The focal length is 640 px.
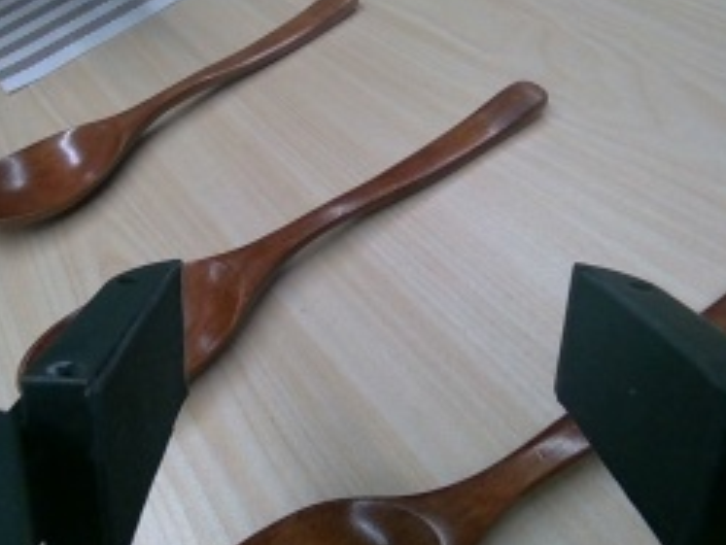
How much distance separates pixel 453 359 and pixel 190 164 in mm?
126

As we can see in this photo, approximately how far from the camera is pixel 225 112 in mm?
248

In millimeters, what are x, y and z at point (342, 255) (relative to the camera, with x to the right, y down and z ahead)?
(-7, -6, 196)

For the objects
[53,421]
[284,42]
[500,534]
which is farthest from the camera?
[284,42]

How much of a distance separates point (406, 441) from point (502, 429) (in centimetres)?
2.3

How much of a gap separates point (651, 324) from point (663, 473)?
0.018m

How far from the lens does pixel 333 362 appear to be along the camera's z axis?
174mm

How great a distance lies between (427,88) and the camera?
0.237 metres

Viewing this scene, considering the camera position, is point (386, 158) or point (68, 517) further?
point (386, 158)

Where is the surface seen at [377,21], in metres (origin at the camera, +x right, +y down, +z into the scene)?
(0.006, -0.107, 0.268)

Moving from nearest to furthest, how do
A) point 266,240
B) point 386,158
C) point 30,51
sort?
point 266,240 → point 386,158 → point 30,51

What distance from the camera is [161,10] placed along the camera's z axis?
1.012 feet

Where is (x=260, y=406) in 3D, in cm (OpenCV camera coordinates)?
(-2.8, 3.6, 17.0)

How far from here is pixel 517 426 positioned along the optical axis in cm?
15.7

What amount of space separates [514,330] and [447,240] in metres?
0.036

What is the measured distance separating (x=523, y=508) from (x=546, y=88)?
14.5 centimetres

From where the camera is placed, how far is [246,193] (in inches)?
8.62

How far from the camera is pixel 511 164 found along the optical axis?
0.208m

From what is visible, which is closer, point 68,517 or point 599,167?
point 68,517

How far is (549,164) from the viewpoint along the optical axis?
20.5 cm

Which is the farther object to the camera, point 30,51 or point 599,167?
point 30,51

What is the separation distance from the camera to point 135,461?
75 mm

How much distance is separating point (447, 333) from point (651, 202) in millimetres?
73
